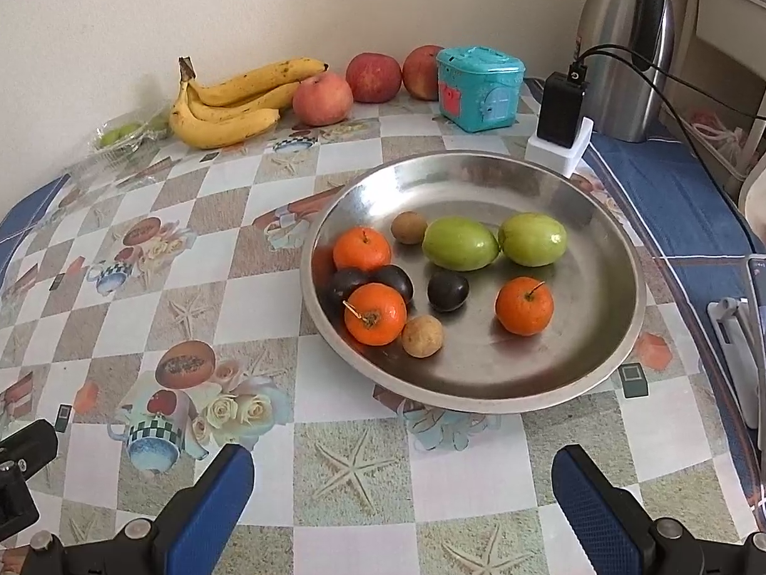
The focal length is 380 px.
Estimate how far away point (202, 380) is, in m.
0.24
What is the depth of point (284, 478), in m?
0.20
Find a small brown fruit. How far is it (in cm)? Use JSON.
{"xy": [424, 333], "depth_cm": 22.3}
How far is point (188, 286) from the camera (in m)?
0.28
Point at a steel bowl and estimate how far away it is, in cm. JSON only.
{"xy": [487, 370], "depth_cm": 23.0}
